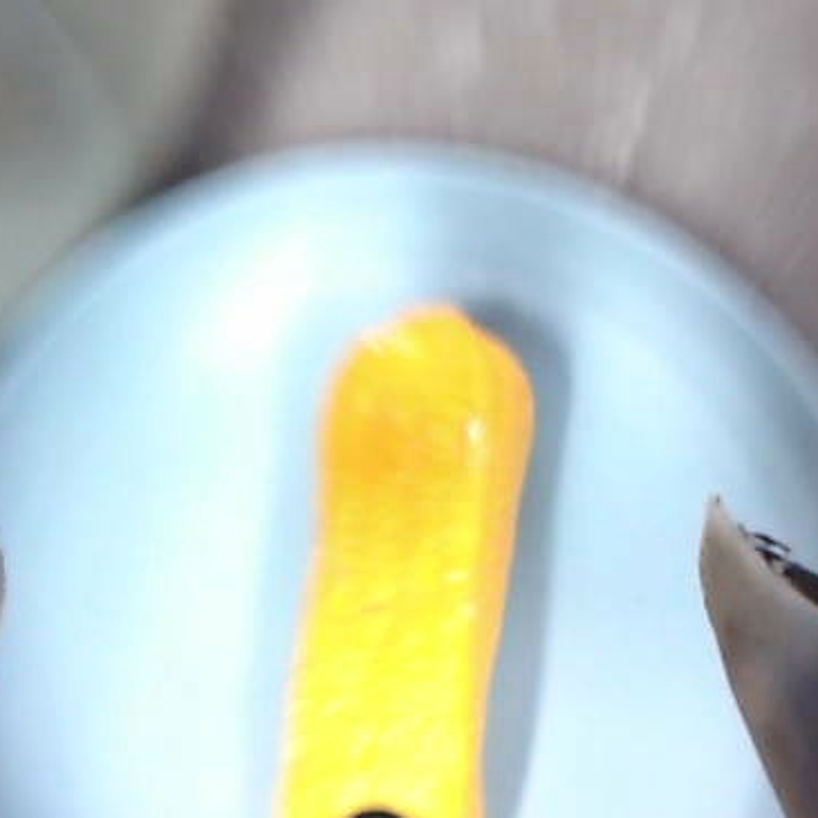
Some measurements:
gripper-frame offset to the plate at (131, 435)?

left 0.053 meters, down 0.030 meters, forward 0.097 meters

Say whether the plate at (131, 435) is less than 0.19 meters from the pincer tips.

yes

